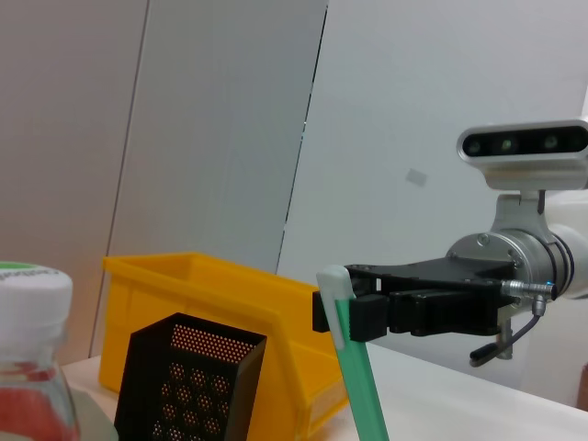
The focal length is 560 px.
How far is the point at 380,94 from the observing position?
2.966 ft

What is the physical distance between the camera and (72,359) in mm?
577

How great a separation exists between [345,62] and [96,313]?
1.882ft

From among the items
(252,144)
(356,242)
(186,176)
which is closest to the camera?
(186,176)

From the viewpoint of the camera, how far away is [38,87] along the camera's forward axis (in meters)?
0.477

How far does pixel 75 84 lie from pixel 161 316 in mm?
223

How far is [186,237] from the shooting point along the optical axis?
0.712 metres

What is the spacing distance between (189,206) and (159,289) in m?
0.231

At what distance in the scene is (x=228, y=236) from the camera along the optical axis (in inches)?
31.73

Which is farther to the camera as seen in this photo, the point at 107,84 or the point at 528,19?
the point at 528,19

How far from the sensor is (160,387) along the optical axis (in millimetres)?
344

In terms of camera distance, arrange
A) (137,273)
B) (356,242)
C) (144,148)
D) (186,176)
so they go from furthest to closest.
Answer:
(356,242)
(186,176)
(144,148)
(137,273)

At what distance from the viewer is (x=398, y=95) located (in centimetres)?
89.4

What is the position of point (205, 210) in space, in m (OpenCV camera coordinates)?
(-0.109, -0.016, 0.736)

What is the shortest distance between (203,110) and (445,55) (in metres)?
0.406

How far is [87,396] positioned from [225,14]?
1.615 ft

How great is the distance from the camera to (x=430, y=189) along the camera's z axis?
34.45 inches

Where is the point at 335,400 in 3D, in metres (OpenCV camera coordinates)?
(0.043, 0.159, 0.503)

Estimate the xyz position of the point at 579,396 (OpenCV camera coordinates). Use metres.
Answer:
(1.397, 0.833, 2.709)

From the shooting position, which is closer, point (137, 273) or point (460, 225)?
point (137, 273)

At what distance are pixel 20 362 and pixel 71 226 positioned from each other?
0.390 meters

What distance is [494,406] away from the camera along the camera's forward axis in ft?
2.274
